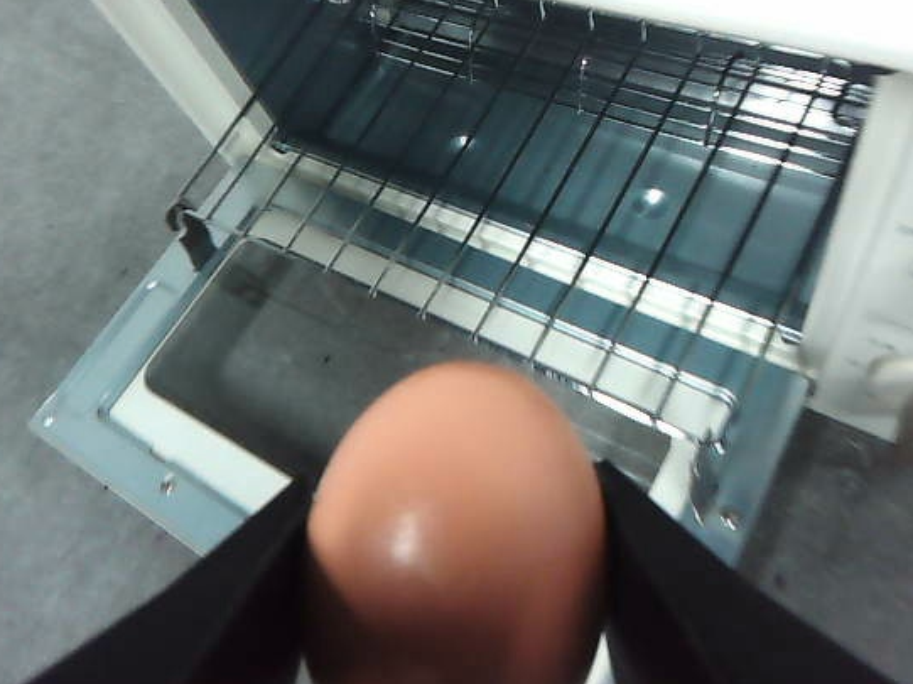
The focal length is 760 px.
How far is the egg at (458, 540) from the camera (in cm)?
10.0
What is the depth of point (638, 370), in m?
0.321
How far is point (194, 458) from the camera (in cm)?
36.8
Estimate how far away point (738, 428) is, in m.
0.308
